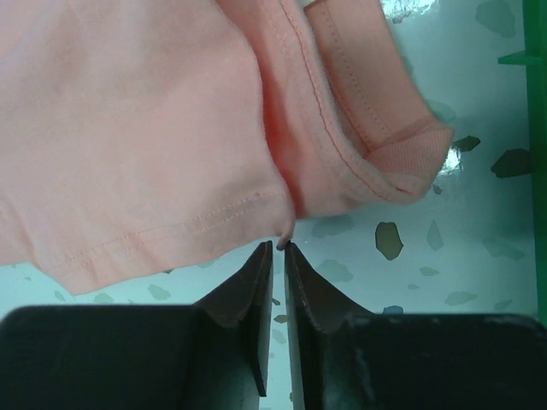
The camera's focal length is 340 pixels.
Prompt: Find the depth of point <507, 115>. Tell me briefly.
Response: Close to 0.128 meters.

Prompt: Is it the case that point <35, 300> is closer to the camera than point <159, 125>?
Response: Nope.

Prompt: Which sits in front relative to the camera, point <297, 267> or point <382, 127>? Tell me briefly.
Response: Going with point <297, 267>.

Prompt: which is deeper point <33, 75> or point <505, 106>
Answer in a sentence.
Response: Point <33, 75> is further away.

